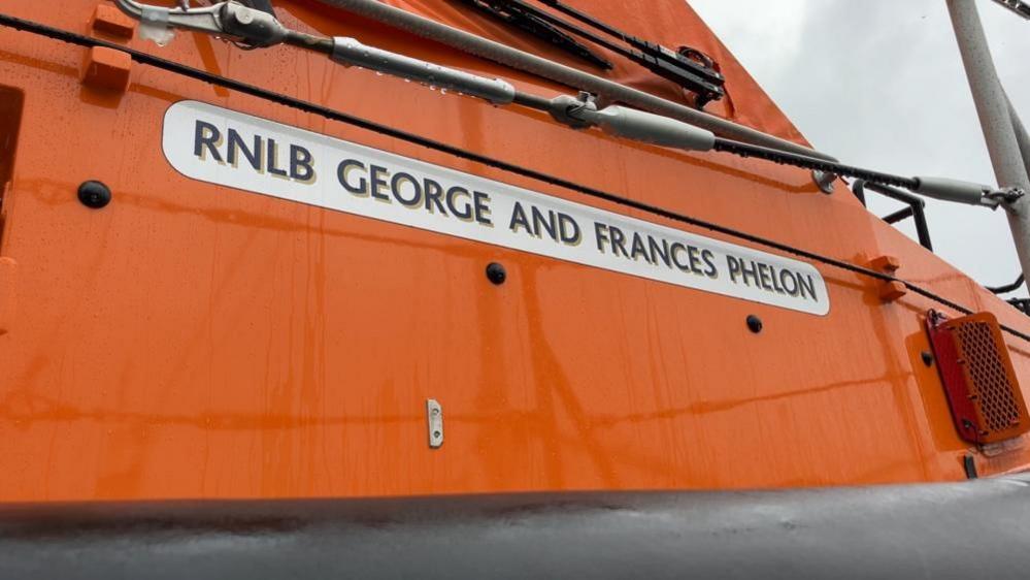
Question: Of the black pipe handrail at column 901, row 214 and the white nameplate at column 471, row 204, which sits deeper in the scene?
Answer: the black pipe handrail

